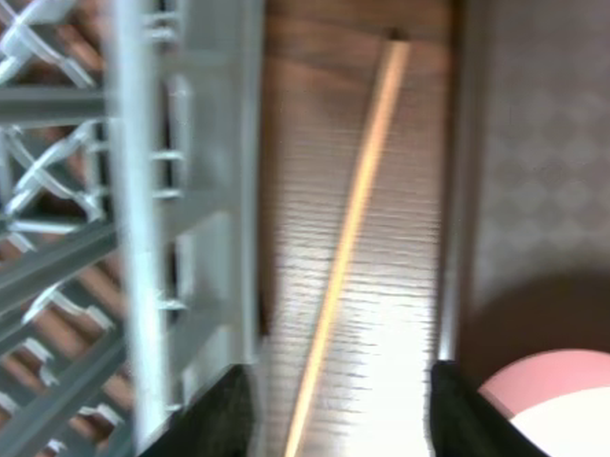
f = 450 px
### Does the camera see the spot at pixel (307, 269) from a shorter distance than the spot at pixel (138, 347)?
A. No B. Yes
A.

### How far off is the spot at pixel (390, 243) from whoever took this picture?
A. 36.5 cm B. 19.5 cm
B.

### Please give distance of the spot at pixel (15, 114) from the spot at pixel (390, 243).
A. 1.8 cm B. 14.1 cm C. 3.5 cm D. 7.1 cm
B.

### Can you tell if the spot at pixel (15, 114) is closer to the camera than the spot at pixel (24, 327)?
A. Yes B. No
A.

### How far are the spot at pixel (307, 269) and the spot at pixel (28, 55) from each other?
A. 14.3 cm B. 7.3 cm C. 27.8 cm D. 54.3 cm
A.

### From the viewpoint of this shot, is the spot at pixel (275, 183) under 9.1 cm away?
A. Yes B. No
B.

